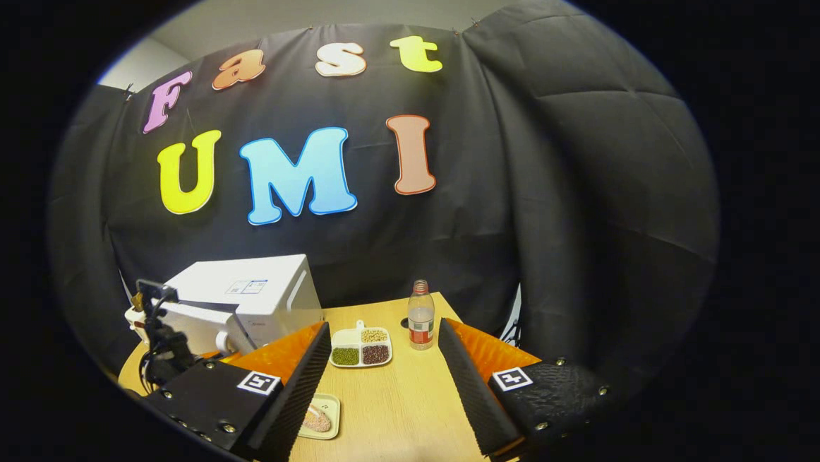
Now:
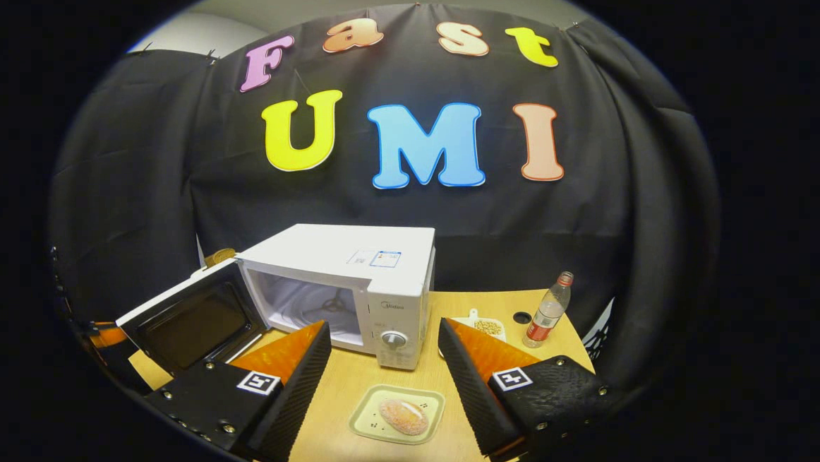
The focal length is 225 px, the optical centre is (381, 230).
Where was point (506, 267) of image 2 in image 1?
[390, 279]
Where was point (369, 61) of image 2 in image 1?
[248, 96]
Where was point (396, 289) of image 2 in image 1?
[256, 310]
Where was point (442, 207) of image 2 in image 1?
[319, 233]
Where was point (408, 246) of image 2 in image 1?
[275, 274]
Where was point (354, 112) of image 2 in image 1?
[231, 150]
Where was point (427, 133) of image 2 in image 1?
[295, 163]
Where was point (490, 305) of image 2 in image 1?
[378, 315]
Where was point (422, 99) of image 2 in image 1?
[292, 129]
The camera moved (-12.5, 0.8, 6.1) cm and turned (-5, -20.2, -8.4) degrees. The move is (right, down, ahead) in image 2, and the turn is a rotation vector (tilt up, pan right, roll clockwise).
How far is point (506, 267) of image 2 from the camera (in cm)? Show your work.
In image 1: (390, 279)
Lens distortion: too large to triangulate
Estimated depth ~ 58.7 cm
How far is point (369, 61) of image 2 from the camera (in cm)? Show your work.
In image 1: (248, 96)
Lens distortion: too large to triangulate
Estimated depth ~ 52.6 cm
